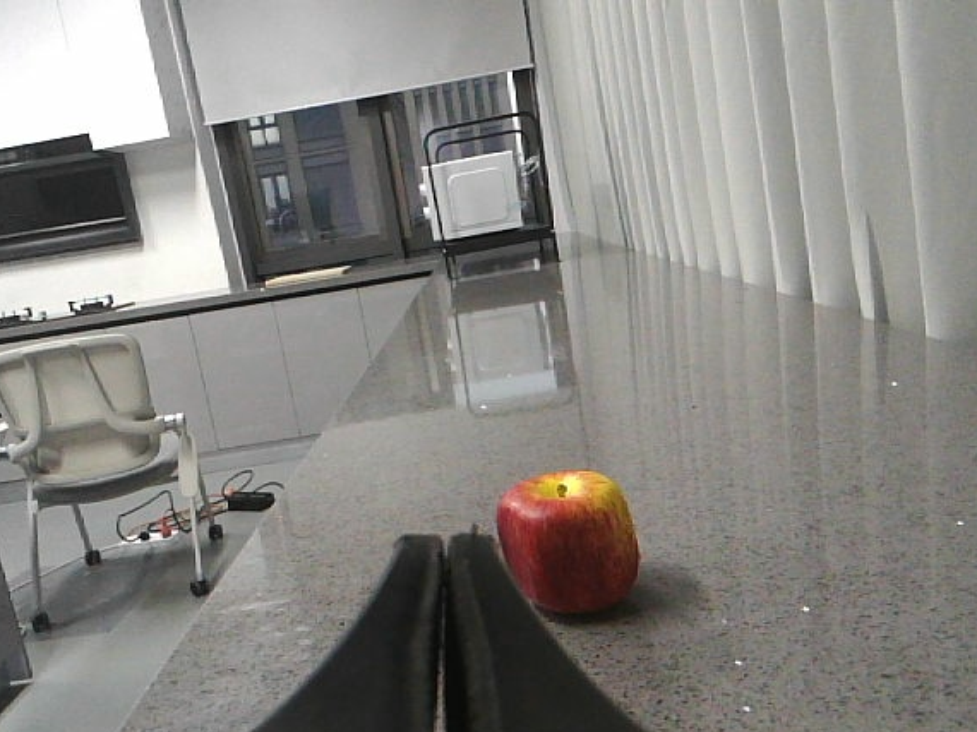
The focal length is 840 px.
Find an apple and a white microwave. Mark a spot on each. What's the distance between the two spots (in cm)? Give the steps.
Apple: at (568, 540), depth ≈ 40.8 cm
White microwave: at (473, 192), depth ≈ 269.5 cm
Difference in the image plane ≈ 68.6 cm
Depth difference = 269.5 − 40.8 = 228.7 cm
Straight-line distance = √(difference in the image plane² + depth difference²) = √(68.6² + 228.7²) = 238.8 cm
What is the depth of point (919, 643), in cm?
35.4
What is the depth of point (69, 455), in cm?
263.6
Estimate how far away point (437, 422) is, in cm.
88.4
